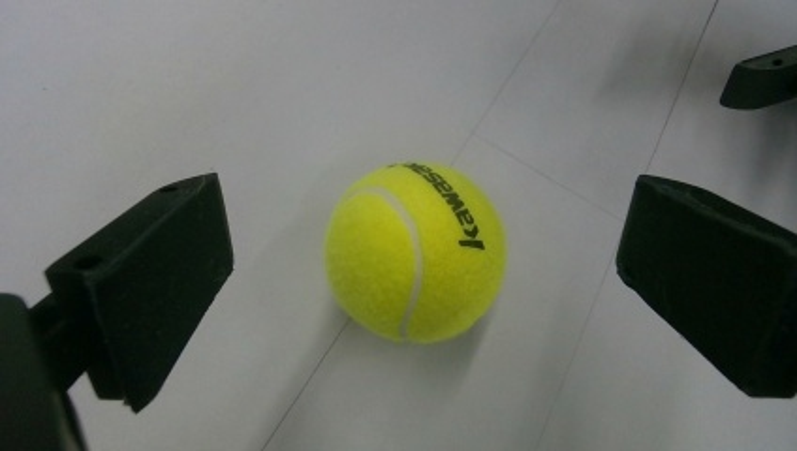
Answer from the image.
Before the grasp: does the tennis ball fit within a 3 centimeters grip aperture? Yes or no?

No

